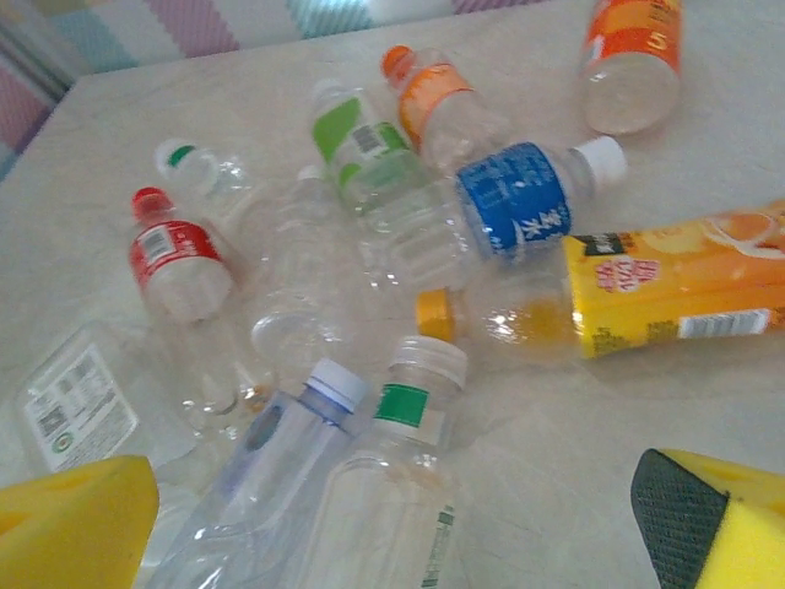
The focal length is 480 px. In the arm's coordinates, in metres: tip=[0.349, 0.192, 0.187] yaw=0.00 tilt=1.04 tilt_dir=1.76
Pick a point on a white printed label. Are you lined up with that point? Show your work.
White printed label: pixel (80, 417)
Going straight down, the gripper lands at: (503, 546)
Gap right in the image ≈ -0.246 m
Gap up in the image ≈ 0.075 m
Image right, in the arm's axes = (cos(yaw), sin(yaw)) = (cos(0.00), sin(0.00)) = (1.000, 0.000)
Image up, in the arm's axes = (-sin(yaw), cos(yaw)) = (0.000, 1.000)
Move = gap right · image right + gap up · image up = -0.246 · (1.000, 0.000) + 0.075 · (0.000, 1.000) = (-0.246, 0.075) m
Target = tip + move = (0.349, 0.192) + (-0.246, 0.075) = (0.103, 0.267) m
Distance to move = √((-0.246)² + 0.075²) = 0.257 m
Lined up (within 0.02 m)? 0.257 ≥ 0.02, so no
